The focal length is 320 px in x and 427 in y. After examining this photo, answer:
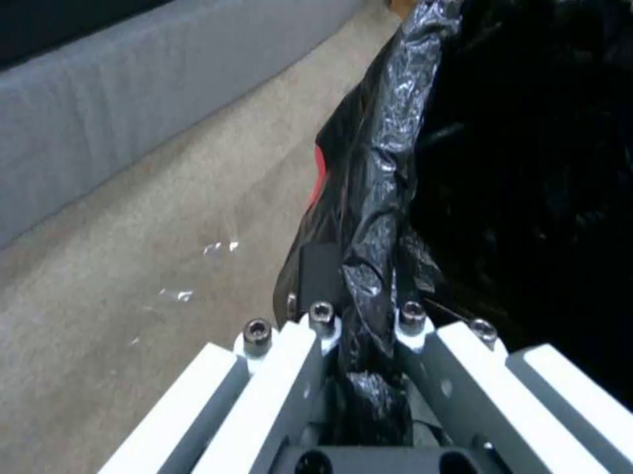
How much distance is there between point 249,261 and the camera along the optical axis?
0.51 m

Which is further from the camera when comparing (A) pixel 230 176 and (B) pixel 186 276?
(A) pixel 230 176

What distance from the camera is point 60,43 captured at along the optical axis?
0.34 meters

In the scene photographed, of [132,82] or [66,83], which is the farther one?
[132,82]

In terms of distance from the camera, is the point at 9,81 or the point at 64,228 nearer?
the point at 9,81

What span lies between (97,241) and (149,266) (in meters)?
0.07

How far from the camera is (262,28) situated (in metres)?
0.61

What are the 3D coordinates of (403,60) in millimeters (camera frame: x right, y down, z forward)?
(33, -50, 121)

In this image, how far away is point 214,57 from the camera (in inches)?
21.22

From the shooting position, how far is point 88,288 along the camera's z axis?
418 mm

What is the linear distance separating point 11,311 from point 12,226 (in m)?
0.08

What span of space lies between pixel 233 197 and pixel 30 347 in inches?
12.02

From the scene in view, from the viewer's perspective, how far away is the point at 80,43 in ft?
1.16

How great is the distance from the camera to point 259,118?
2.191 ft

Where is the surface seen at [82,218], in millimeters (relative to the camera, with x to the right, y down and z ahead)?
(-335, -20, 454)

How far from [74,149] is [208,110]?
241 millimetres

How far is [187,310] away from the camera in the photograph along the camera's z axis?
447 mm

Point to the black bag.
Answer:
(376,217)
